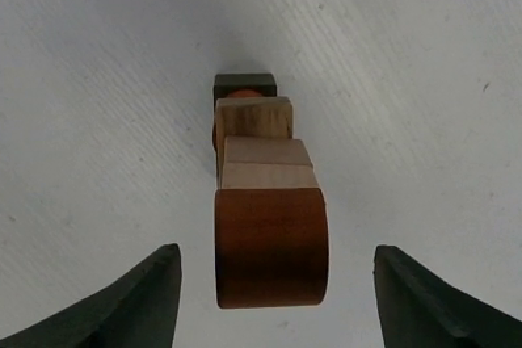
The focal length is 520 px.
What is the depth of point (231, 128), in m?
0.199
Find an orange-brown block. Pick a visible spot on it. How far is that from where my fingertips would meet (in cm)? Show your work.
Where the fingertips would meet: pixel (282, 242), depth ≈ 14.9 cm
Orange-brown block: pixel (272, 237), depth ≈ 14.1 cm
Ahead = object depth - fingertip depth = 14.1 - 14.9 = -0.8 cm
Right of the fingertips ≈ -0.3 cm
Down from the fingertips ≈ -0.2 cm
Straight-line distance = sqrt(ahead^2 + right^2 + down^2) = sqrt((-0.8)^2 + (-0.3)^2 + (-0.2)^2) = 0.9 cm
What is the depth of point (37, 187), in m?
0.277
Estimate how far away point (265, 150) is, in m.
0.186
